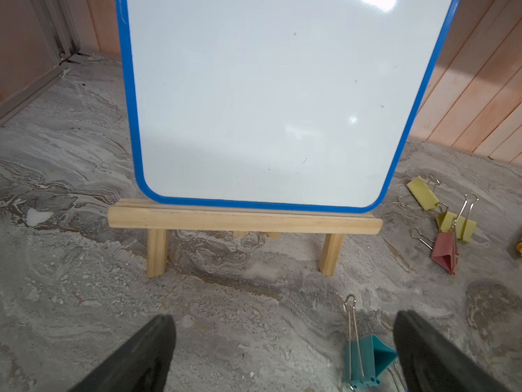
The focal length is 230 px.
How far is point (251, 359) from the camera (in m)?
0.201
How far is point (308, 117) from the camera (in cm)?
17.0
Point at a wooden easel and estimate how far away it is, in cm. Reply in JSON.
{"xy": [131, 213], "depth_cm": 16.5}
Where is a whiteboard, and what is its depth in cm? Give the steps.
Location: (277, 71)
Edge pixels: (126, 93), (423, 93)
Apparent span = 423 − 126 = 297 px
Real span ≈ 20.7 cm
Depth = focal length × real span / apparent span = 230 × 20.7 / 297 = 16.0 cm
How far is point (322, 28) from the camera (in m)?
0.147
